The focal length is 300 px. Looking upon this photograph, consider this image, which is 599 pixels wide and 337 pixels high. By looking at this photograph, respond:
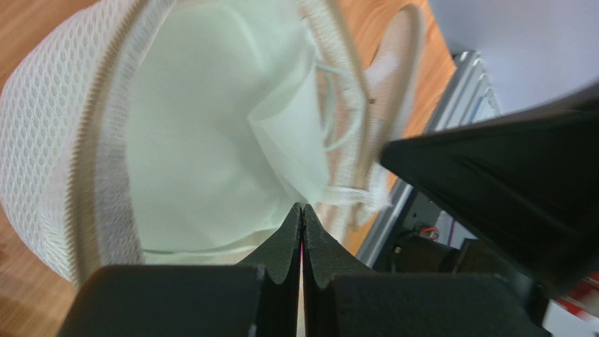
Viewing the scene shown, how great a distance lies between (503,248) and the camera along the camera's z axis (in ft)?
0.41

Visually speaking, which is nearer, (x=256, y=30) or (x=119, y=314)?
(x=119, y=314)

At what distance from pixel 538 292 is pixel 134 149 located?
33.2 cm

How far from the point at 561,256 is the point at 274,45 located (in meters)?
0.21

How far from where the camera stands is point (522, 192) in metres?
0.12

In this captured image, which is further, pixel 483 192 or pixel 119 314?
pixel 483 192

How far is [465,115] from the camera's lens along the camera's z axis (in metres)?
0.45

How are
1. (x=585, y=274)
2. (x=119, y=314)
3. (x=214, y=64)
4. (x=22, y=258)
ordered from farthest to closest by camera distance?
(x=214, y=64) > (x=22, y=258) > (x=585, y=274) > (x=119, y=314)

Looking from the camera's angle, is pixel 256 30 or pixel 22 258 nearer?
pixel 22 258

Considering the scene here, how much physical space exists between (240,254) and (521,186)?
0.19m

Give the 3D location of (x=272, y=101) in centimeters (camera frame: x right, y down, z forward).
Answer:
(-2.4, -5.4, 23.6)

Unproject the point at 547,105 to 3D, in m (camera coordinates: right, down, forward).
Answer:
(0.099, -0.027, 0.122)

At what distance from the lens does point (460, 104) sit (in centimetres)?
43.3

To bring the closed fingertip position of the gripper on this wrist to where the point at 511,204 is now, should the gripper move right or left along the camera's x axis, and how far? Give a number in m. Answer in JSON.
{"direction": "right", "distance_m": 0.087}

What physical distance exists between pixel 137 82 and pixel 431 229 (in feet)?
1.23

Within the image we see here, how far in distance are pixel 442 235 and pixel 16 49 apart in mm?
471

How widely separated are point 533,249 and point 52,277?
246 millimetres

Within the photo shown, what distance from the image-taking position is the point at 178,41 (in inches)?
7.70

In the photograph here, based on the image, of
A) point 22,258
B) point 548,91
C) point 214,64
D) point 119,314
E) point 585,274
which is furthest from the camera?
point 548,91

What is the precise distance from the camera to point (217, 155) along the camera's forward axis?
0.731 ft

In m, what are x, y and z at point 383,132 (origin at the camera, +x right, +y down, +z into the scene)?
(0.047, -0.023, 0.178)

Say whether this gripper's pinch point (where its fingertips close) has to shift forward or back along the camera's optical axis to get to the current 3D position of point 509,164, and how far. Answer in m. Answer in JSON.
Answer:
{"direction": "back", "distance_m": 0.027}

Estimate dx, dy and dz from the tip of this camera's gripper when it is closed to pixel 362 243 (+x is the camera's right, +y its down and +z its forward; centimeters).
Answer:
(6.8, 6.3, 19.9)

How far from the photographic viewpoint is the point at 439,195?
5.58 inches

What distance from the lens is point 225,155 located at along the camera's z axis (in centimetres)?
22.6

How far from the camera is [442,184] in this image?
14.0 centimetres

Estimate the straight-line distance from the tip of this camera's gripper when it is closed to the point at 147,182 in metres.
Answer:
0.11
